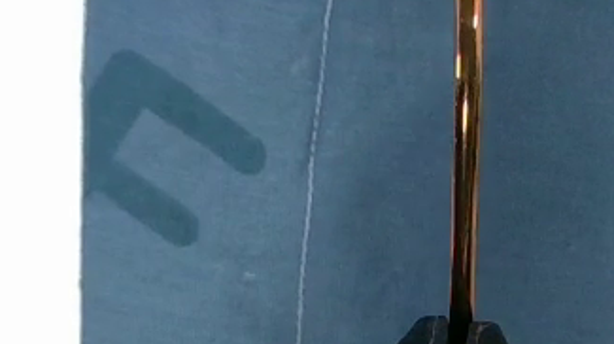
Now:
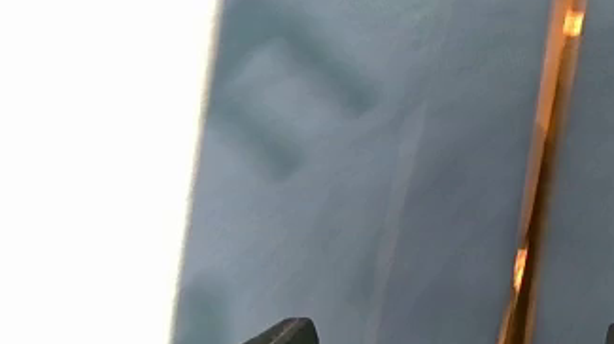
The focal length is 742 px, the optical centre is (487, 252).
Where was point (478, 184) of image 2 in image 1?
[385, 232]
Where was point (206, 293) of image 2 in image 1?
out of view
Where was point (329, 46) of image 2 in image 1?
[209, 107]
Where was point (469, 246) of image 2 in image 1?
[384, 297]
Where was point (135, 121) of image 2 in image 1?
[12, 209]
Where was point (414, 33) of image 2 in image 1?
[296, 84]
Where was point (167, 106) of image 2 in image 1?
[45, 189]
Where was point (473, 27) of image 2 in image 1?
[357, 71]
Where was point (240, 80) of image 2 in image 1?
[119, 153]
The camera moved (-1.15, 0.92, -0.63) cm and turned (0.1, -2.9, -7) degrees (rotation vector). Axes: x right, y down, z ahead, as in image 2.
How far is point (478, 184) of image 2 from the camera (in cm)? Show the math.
Same point in image 1: (385, 232)
Lens distortion: small
Without the rotation = (385, 232) rotated by (-0.1, 2.9, 7) degrees = (426, 223)
Parallax in x = 426 − 478 = -52 px
Pixels from centre = 426 − 487 = -61 px
Depth = (focal length × move right − pixels from centre × move ahead) / parallax = (742 × (-1.15) − (-61) × (-0.63)) / (-52) = (-853.3 − 38.43) / (-52) = -891.73 / (-52) = 17.1 cm
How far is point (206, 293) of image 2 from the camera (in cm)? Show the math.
Same point in image 1: out of view, so can't triangulate
Estimated depth ≈ 17.8 cm
